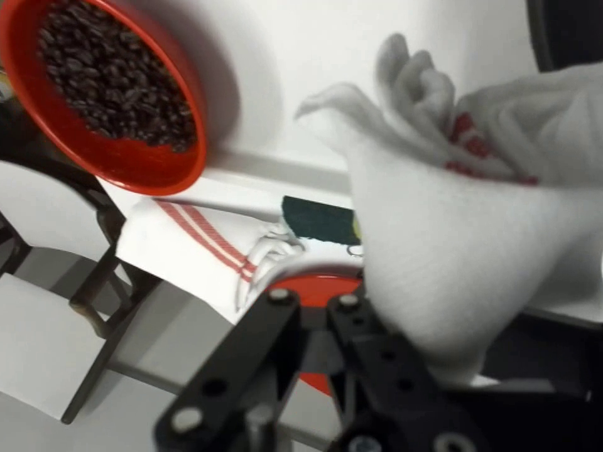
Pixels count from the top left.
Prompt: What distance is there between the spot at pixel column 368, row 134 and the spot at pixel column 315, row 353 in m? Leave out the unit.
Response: 0.062

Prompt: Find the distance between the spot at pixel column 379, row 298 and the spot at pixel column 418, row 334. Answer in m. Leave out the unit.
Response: 0.014

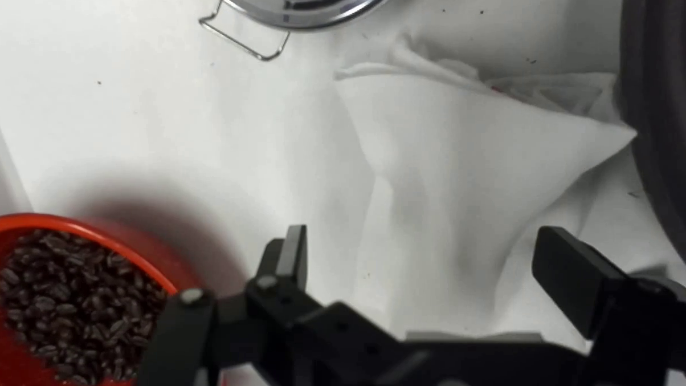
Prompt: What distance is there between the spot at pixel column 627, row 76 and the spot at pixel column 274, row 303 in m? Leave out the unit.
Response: 0.141

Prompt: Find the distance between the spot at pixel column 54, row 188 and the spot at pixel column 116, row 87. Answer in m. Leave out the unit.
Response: 0.086

